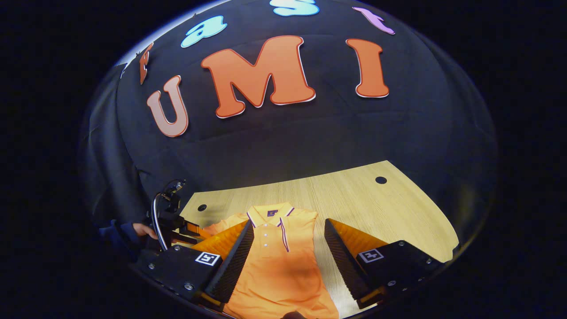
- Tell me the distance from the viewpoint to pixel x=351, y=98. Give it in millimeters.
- 423 millimeters
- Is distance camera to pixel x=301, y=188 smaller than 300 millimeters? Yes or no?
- no
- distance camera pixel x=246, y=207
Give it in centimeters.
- 54.7 centimeters
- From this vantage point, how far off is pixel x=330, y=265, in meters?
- 0.255 meters
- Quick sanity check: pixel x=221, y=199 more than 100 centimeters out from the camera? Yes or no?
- no
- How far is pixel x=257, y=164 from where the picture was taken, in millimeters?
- 608 millimeters
